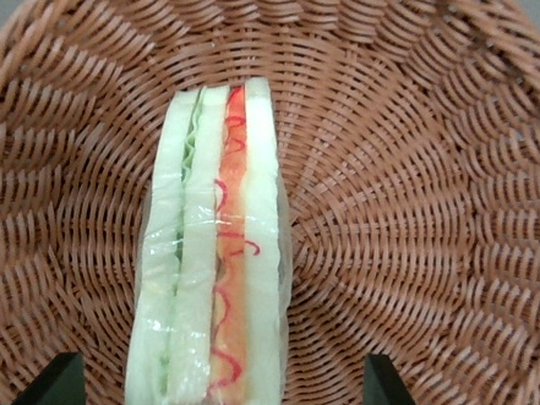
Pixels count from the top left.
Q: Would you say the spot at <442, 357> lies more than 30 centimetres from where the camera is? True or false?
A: false
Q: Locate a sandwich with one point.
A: <214, 277>
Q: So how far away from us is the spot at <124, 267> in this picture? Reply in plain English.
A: It's roughly 25 centimetres from the lens.
